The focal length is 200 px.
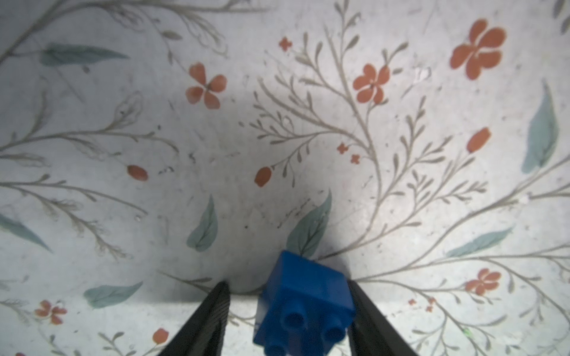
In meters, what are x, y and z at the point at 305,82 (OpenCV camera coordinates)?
(0.007, -0.031, 0.069)

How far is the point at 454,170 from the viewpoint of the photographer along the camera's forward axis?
7.8 cm

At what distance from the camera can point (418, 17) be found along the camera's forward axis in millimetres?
63

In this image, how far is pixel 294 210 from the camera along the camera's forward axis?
8.3cm

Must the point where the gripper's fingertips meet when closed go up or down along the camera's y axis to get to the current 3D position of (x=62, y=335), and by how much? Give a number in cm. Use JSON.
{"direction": "down", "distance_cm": 2.7}

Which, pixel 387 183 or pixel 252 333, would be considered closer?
pixel 387 183

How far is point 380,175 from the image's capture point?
0.079 meters

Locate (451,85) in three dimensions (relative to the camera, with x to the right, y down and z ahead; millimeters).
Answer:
(58, -30, 69)

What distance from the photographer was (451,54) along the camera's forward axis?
0.218ft

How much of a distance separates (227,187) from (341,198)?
0.152 feet

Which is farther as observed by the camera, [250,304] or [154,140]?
[250,304]

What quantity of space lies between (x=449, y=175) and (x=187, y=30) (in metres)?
0.107

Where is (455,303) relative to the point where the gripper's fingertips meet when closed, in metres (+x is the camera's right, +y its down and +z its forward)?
(0.085, 0.008, 0.003)

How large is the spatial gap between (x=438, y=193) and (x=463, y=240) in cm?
2.6

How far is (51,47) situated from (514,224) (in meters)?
0.187

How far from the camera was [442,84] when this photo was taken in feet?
0.227

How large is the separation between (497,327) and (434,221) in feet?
0.246

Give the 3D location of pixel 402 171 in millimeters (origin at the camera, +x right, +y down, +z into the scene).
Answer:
(47, -2, 78)

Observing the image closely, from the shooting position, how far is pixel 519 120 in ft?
0.239

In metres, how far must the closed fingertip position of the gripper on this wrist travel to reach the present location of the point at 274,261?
0.016

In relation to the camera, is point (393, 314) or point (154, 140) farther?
point (393, 314)

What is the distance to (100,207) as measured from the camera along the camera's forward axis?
83 millimetres

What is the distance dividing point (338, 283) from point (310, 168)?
0.155 feet

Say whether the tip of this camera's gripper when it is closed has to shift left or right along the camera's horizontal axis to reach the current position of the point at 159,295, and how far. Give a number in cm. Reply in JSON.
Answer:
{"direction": "left", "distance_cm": 6.0}

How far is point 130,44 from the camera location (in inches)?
2.58
